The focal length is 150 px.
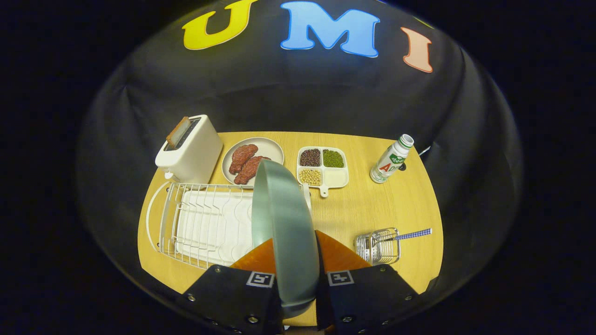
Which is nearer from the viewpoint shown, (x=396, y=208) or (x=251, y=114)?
(x=396, y=208)

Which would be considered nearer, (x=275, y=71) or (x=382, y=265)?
(x=382, y=265)

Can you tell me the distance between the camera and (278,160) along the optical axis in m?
0.465

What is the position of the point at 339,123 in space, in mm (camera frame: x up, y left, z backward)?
(251, -163, -614)

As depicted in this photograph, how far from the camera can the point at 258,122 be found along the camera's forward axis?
589 mm

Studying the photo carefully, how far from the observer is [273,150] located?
0.488 meters

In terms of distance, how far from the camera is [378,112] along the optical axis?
554 millimetres

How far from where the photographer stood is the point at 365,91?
0.468m

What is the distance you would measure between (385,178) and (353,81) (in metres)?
0.407

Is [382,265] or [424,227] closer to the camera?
[382,265]

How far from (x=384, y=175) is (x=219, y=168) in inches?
20.14

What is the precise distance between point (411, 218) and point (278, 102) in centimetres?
65.5

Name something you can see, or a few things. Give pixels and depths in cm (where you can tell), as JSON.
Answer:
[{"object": "plate", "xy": [284, 228]}, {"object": "basket", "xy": [378, 245], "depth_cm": 30.9}, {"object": "spoon", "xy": [412, 234]}, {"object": "table", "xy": [372, 204], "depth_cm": 40.1}]

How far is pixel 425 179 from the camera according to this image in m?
0.453

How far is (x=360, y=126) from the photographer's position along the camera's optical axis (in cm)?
63.0

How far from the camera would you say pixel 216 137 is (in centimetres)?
43.8

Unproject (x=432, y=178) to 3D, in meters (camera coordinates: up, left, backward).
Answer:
(-0.032, -0.762, -0.647)

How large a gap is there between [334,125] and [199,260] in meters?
0.754
